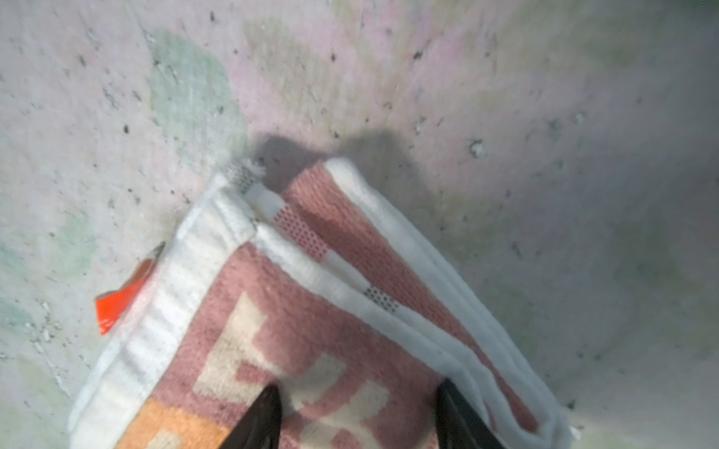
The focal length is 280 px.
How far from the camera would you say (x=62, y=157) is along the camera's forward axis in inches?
3.99

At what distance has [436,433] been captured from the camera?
0.085m

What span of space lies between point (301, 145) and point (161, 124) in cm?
5.0

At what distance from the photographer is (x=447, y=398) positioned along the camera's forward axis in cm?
8.2

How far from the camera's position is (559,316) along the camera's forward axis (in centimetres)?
8.9

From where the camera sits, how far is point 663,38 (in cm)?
7.0

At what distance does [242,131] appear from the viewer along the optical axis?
89 mm

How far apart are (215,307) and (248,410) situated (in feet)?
0.097

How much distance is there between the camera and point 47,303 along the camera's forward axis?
121 mm

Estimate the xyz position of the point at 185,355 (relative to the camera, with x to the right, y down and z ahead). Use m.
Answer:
(-0.054, 0.038, 0.082)

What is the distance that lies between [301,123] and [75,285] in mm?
125

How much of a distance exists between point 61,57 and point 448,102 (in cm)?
12.7

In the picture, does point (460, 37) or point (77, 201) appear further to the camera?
point (77, 201)

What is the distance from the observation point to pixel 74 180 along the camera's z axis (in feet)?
0.338

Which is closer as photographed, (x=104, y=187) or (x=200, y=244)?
(x=200, y=244)

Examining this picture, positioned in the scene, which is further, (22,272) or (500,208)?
(22,272)

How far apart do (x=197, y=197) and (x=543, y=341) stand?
0.127 meters

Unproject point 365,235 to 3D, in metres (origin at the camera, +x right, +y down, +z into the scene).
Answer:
(0.002, 0.004, 0.085)

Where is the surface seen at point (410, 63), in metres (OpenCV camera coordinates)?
(0.014, -0.041, 0.078)

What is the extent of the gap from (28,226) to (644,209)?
0.221 metres

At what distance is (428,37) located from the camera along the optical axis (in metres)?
0.076
